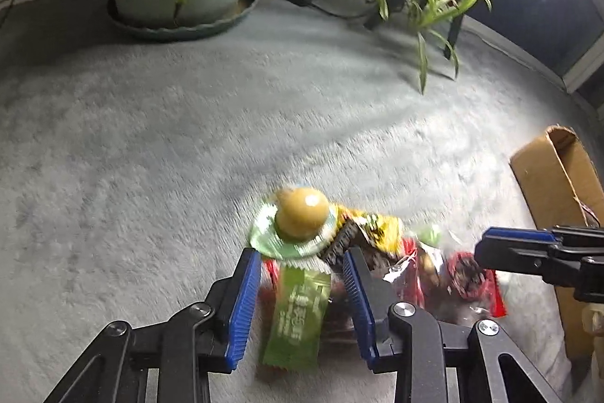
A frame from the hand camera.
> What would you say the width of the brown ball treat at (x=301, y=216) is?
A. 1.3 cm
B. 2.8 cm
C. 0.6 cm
B
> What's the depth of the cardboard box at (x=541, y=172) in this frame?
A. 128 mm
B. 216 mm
B
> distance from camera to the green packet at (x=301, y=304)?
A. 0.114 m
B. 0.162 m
A
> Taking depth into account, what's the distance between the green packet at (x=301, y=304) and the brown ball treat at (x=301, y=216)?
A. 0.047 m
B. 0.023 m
A
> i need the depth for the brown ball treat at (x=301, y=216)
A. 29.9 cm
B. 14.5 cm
B
